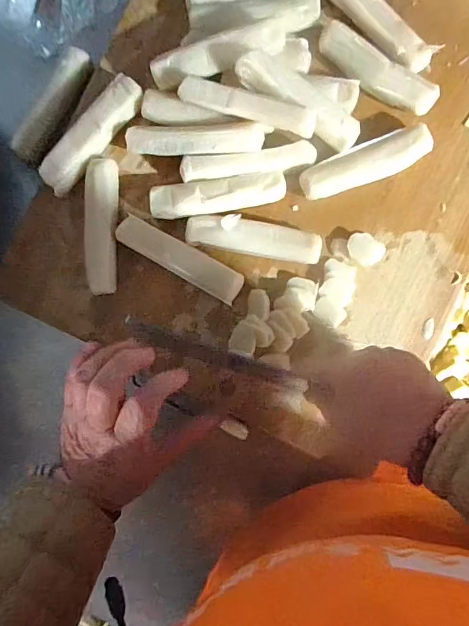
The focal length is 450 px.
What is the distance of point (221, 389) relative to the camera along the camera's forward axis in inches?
17.70

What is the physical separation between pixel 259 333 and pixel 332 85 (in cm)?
25.0

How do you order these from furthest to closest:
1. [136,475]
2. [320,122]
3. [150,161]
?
[150,161], [320,122], [136,475]

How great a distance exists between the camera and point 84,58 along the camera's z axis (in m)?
0.476

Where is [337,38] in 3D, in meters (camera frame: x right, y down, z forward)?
(0.100, -0.265, 0.431)

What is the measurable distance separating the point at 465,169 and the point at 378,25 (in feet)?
0.531

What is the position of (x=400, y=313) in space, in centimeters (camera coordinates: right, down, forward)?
(16.5, 0.1, 44.3)

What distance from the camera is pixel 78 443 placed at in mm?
329

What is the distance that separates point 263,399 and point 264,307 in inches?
3.66

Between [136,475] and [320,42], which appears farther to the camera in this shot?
[320,42]

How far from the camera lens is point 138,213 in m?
0.459

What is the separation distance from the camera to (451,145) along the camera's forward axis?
1.463ft

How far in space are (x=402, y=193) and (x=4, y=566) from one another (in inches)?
17.86

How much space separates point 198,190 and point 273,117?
0.309 feet

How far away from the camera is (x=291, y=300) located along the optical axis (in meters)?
0.437

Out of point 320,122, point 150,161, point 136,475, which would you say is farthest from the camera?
point 150,161

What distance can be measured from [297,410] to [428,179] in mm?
265

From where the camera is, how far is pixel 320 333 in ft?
1.444

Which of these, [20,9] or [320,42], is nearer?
[320,42]

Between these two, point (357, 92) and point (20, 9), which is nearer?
point (357, 92)

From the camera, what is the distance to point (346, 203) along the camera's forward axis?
1.480ft

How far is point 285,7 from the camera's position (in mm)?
431

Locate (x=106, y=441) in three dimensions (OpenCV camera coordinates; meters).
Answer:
(-0.089, 0.089, 0.311)
